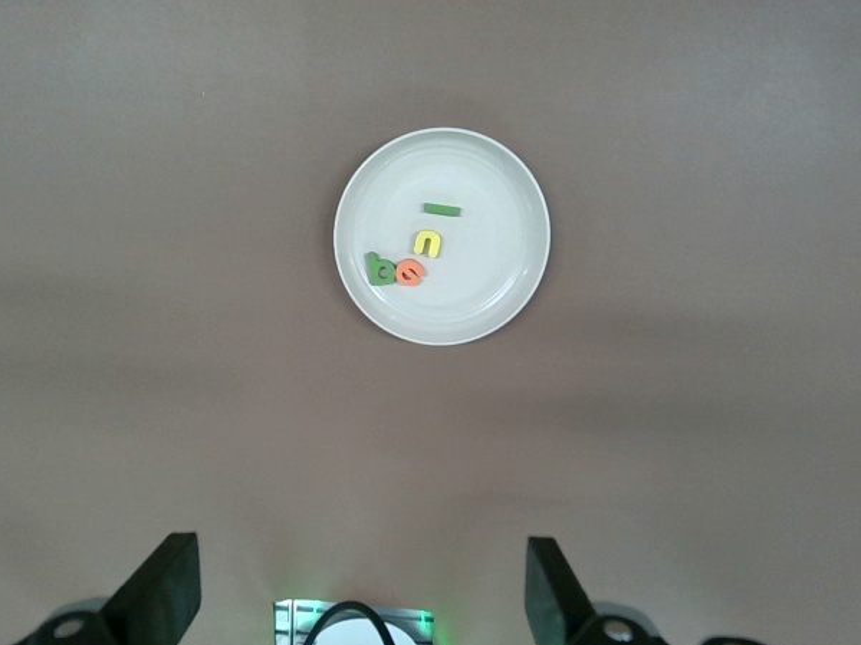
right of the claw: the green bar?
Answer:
yes
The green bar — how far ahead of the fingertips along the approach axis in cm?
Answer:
about 37 cm
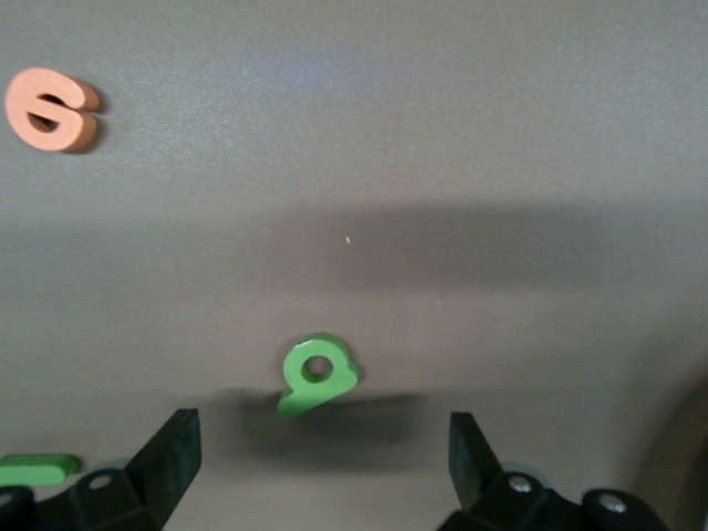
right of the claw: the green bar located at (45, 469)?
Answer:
no
